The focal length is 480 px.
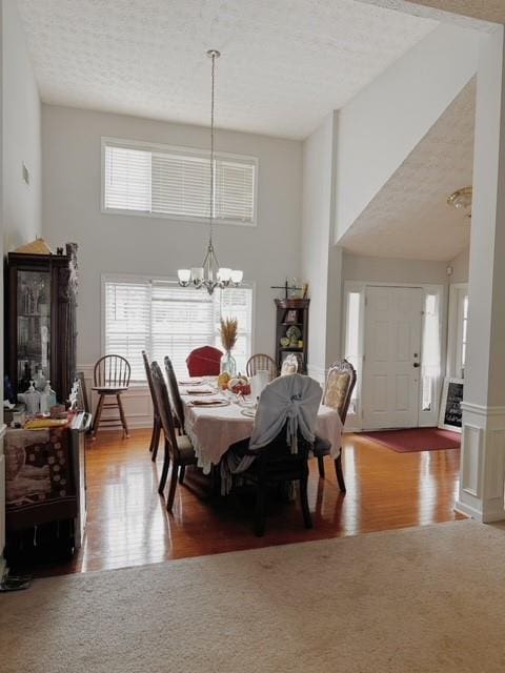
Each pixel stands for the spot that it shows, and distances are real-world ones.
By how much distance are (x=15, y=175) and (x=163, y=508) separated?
2.98m

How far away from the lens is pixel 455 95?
397cm

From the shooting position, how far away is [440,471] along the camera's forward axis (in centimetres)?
472

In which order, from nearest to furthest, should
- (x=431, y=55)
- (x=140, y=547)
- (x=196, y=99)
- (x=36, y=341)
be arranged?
(x=140, y=547) < (x=36, y=341) < (x=431, y=55) < (x=196, y=99)

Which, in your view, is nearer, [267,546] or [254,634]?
[254,634]

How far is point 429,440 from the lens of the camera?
6004mm

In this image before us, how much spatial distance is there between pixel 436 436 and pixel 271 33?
4977 millimetres

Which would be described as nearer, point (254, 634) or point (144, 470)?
point (254, 634)

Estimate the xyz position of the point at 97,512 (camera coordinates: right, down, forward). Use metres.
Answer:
(-1.17, 1.33, 3.59)

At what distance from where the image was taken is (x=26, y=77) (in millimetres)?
4543

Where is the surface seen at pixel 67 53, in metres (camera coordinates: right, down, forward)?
(-1.79, -2.74, 4.61)

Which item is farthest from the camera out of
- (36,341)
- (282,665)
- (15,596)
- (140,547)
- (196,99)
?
(196,99)

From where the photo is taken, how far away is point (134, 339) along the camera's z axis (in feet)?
20.4

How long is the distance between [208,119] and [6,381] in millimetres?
4416

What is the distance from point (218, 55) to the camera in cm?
457

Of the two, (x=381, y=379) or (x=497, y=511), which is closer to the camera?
(x=497, y=511)

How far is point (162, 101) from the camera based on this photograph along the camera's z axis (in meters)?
5.59

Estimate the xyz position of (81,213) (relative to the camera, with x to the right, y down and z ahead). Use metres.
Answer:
(-2.13, -1.53, 5.93)

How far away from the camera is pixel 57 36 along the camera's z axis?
14.3ft

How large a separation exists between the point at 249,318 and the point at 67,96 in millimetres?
3484

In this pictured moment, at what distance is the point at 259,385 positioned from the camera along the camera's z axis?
444cm

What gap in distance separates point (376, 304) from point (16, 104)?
4.65m

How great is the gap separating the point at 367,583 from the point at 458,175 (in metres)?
4.03
